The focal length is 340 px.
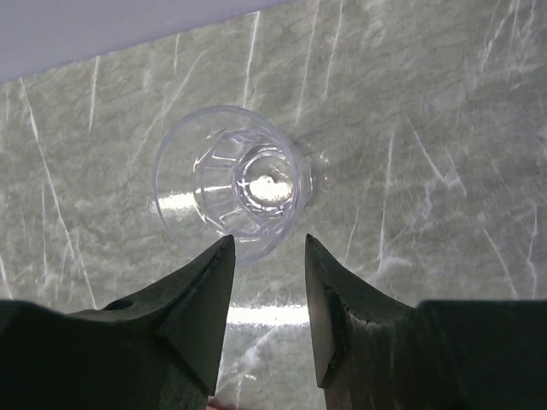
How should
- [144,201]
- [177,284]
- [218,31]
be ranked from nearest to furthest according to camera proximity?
[177,284] → [218,31] → [144,201]

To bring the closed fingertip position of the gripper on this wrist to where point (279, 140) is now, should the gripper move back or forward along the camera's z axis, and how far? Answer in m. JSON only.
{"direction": "forward", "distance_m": 0.105}

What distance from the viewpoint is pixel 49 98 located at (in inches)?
12.24

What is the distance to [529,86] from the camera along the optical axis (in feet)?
0.681

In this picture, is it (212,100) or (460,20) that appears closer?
(460,20)

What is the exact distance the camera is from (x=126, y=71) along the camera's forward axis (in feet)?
0.937

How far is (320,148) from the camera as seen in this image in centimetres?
24.7

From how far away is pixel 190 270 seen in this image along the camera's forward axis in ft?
0.338

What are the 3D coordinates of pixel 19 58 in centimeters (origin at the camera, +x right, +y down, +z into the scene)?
(-23.9, -13.3, 30.5)

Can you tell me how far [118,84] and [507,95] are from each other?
297 mm

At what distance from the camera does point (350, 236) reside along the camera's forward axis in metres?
0.247

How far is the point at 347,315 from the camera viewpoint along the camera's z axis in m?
0.066

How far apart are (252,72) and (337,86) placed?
6.6 cm

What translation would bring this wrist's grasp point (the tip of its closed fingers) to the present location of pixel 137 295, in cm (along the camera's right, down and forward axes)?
(-3.1, 0.5, -6.5)

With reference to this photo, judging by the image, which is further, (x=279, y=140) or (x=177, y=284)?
(x=279, y=140)

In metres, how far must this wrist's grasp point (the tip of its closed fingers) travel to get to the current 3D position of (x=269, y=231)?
0.115

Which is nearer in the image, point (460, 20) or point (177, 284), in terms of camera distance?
point (177, 284)

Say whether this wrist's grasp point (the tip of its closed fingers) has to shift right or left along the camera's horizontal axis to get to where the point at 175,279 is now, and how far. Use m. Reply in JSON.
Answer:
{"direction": "left", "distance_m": 0.024}

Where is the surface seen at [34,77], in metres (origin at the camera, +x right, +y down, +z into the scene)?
(-0.232, -0.119, 0.314)

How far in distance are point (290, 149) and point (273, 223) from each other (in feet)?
0.190

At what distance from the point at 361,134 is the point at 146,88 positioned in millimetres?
182

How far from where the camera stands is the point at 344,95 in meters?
0.239

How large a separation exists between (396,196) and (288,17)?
0.152 metres

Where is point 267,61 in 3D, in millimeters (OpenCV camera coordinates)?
(-9, -107, 251)

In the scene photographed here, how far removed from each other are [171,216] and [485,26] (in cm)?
26.6

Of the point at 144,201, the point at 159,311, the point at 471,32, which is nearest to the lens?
the point at 159,311

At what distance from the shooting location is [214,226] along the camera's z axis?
27.7 centimetres
